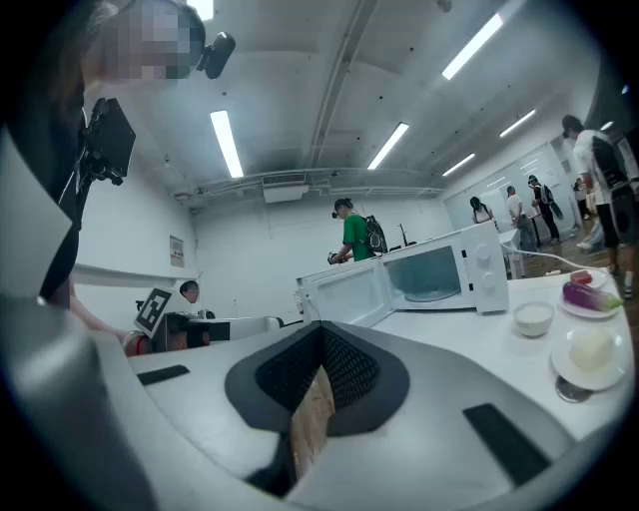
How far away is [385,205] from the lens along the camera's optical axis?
4191 millimetres

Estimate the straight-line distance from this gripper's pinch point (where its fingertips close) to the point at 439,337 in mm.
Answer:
407

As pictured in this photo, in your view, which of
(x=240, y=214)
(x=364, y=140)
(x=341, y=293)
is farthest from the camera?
(x=240, y=214)

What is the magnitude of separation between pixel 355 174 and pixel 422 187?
2.723m

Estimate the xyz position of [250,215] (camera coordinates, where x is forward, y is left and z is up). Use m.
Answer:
(3.303, 1.709, 0.855)

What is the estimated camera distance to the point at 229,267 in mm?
2996

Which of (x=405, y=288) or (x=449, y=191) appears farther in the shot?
(x=449, y=191)

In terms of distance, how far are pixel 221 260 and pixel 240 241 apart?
62.1 cm

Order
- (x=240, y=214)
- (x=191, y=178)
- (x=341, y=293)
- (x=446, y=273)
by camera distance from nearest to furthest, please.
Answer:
(x=341, y=293) < (x=446, y=273) < (x=191, y=178) < (x=240, y=214)

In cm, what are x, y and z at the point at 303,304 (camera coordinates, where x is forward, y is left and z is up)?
(44.7, 6.1, -16.5)

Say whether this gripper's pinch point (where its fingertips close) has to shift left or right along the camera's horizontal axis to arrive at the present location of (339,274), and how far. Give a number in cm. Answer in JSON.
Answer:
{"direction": "right", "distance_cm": 6.6}

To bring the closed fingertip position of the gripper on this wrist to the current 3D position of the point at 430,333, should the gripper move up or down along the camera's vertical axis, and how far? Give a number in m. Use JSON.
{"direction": "down", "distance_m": 0.179}

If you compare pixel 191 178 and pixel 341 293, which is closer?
pixel 341 293

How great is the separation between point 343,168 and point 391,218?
6.724ft

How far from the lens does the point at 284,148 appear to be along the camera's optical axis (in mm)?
2531

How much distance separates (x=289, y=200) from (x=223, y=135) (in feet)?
7.038

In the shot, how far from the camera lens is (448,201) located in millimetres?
4528

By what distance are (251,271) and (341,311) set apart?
10.038 ft

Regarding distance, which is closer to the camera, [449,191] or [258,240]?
[258,240]

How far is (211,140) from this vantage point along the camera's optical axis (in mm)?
1744

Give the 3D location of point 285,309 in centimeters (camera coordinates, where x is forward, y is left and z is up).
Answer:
(303.5, 80.0, -124.6)

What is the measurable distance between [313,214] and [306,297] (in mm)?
3337

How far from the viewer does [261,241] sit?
127.66 inches

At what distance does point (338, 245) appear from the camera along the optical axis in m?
3.553

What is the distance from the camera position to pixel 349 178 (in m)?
3.655

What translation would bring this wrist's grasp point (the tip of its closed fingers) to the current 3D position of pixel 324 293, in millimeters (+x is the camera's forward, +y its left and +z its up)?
(364, -14, -83)

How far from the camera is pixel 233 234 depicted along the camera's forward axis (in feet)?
10.337
